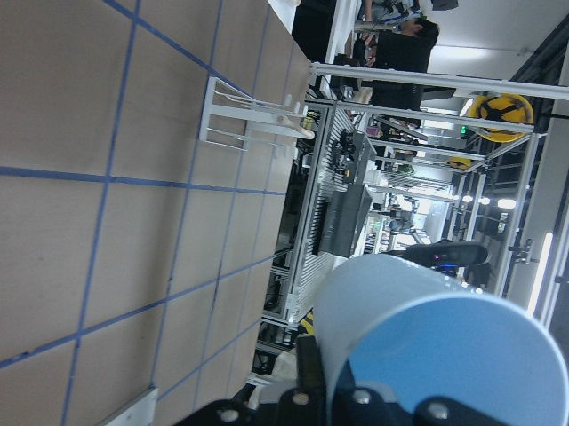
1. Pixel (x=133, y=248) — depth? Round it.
Approximately 71 cm.
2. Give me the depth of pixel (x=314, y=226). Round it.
Pixel (x=314, y=226) sits about 221 cm away.
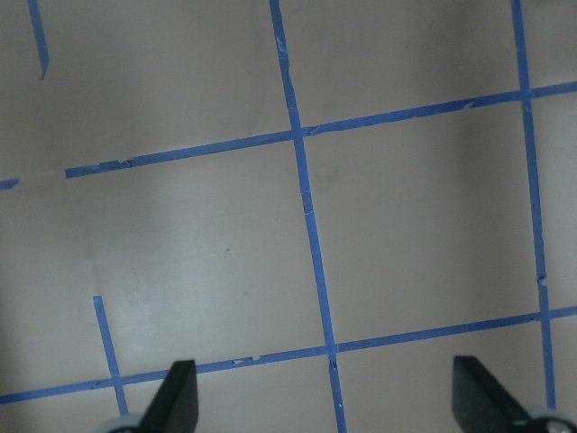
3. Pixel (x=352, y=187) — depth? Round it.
Approximately 44 cm.
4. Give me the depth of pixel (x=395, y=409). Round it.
Pixel (x=395, y=409) sits about 48 cm away.
